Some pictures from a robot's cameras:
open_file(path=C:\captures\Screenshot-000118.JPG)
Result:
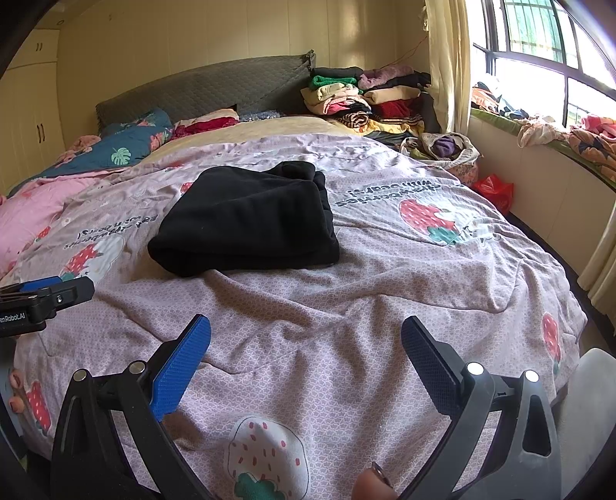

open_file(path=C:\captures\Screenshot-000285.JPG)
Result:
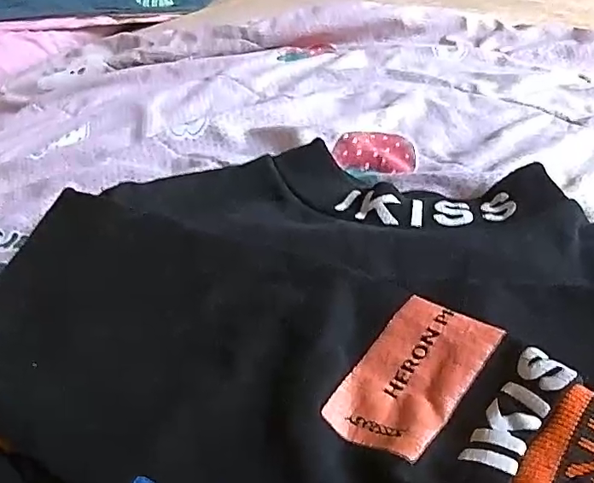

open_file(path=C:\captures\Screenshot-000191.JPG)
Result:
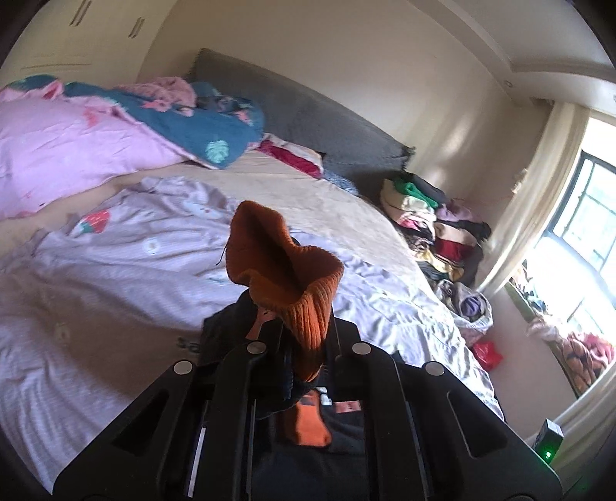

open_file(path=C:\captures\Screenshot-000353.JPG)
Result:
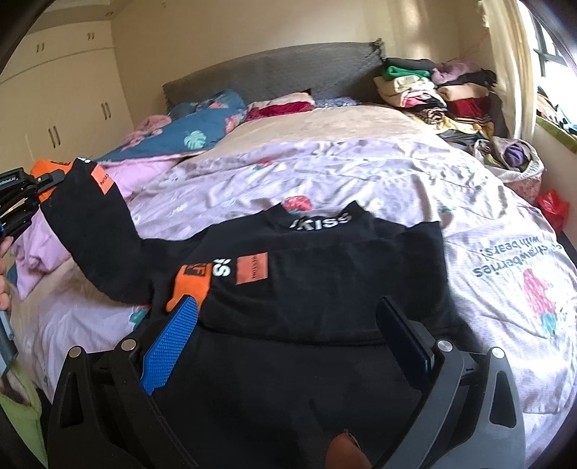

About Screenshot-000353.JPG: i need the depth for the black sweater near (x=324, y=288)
In camera coordinates, the black sweater near (x=324, y=288) has a depth of 24.6 centimetres.
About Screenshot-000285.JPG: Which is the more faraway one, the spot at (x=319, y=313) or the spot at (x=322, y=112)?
Of the spot at (x=319, y=313) and the spot at (x=322, y=112), the camera is farther from the spot at (x=322, y=112).
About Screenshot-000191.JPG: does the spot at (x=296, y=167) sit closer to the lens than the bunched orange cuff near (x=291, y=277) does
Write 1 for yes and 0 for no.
0
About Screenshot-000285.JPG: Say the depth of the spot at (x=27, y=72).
The depth of the spot at (x=27, y=72) is 64.6 centimetres.
